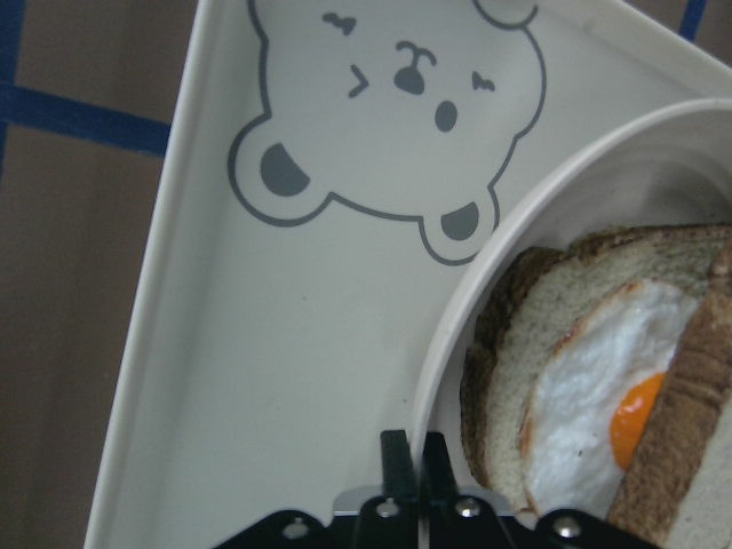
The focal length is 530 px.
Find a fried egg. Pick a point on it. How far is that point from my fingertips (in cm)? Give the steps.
Where the fingertips would meet: at (410, 466), depth ≈ 16.0 cm
Fried egg: at (601, 380), depth ≈ 15.7 cm
Ahead = object depth - fingertip depth = 15.7 - 16.0 = -0.3 cm
Right of the fingertips ≈ 5.6 cm
Down from the fingertips ≈ -2.7 cm
Distance = √(ahead² + right² + down²) = √((-0.3)² + 5.6² + (-2.7)²) = 6.2 cm
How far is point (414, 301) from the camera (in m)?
0.200
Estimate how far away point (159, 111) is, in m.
0.153
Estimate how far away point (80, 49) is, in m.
0.143
